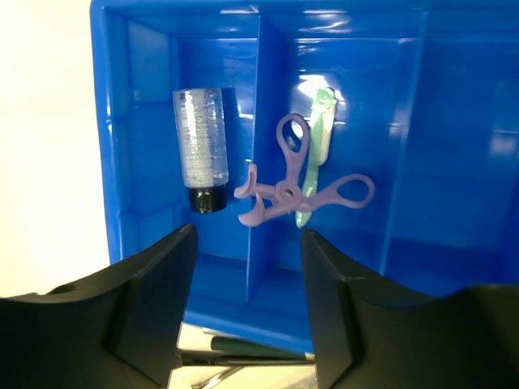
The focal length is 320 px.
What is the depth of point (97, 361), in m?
0.065
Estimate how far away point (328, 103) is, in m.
0.223
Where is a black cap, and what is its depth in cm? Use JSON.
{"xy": [206, 200], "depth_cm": 23.9}
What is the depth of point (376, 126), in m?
0.221
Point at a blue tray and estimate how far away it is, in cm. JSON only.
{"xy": [431, 53], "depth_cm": 20.1}
